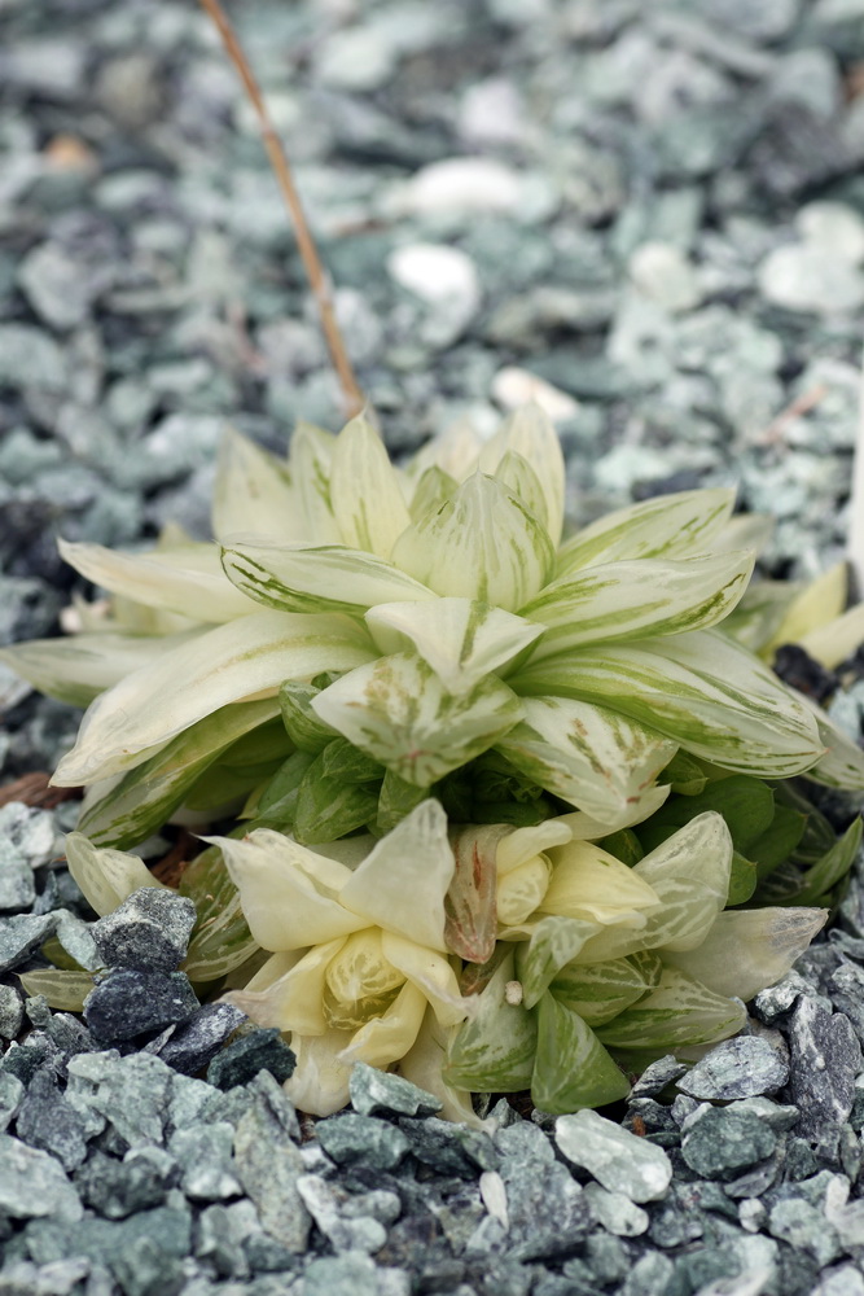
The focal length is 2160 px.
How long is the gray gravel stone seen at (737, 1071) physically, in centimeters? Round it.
1 centimeter
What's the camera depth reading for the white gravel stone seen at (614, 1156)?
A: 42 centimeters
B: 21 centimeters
B
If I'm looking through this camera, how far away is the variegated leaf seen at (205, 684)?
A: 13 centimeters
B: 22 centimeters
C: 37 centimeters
B
